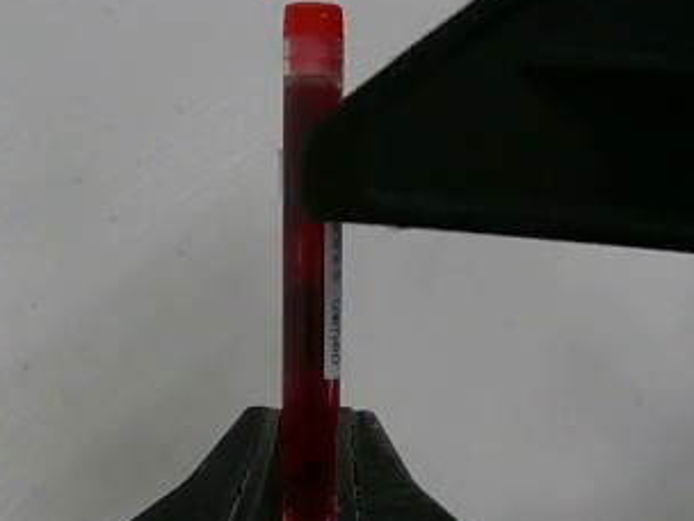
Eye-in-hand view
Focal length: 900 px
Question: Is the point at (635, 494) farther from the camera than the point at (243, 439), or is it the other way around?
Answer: The point at (635, 494).

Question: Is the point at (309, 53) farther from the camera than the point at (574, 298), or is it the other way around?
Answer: The point at (574, 298).

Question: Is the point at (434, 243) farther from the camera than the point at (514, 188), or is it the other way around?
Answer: The point at (434, 243).

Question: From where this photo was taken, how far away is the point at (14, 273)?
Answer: 28.0 cm.

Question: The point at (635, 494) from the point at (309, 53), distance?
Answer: 39.2 cm.

